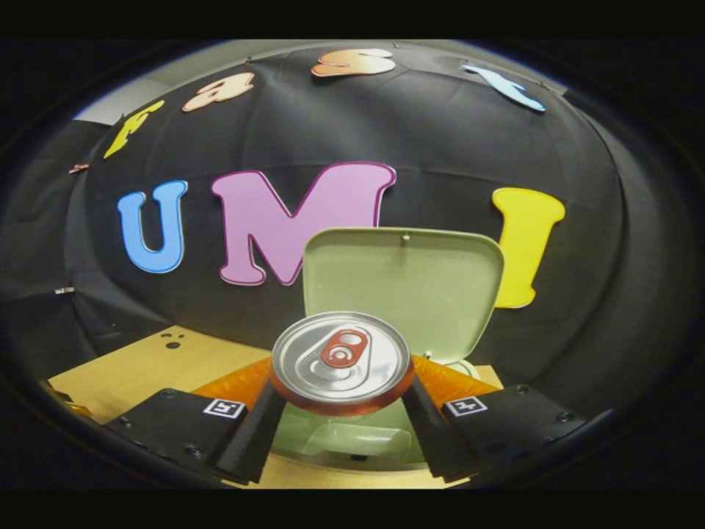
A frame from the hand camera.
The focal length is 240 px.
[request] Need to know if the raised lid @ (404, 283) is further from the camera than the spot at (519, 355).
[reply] No.
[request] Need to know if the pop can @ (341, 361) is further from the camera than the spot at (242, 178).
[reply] No.
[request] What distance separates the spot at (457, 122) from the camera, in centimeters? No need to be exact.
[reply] Looks like 32 cm.
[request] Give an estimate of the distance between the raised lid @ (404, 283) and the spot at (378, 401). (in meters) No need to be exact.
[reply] About 0.16 m, straight-line.
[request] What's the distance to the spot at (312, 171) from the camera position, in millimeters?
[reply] About 380 mm.
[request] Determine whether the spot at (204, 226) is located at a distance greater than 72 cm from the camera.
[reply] No.
